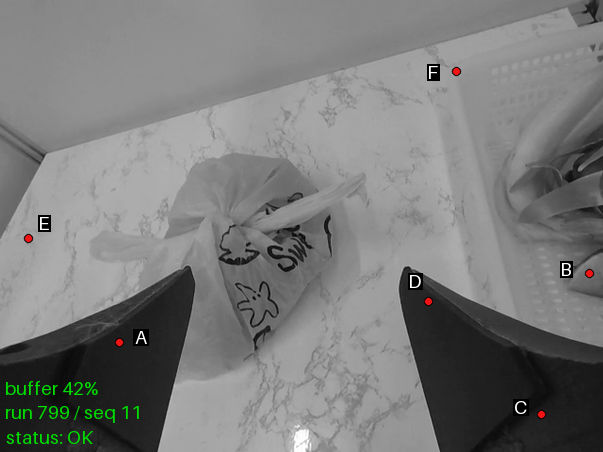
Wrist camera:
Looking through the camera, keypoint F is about 413 millimetres away.
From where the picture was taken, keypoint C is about 64 millimetres away.
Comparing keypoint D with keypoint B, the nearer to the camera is keypoint D.
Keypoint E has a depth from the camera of 745 millimetres.
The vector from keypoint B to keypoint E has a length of 918 millimetres.
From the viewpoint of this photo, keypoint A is 89 millimetres away.
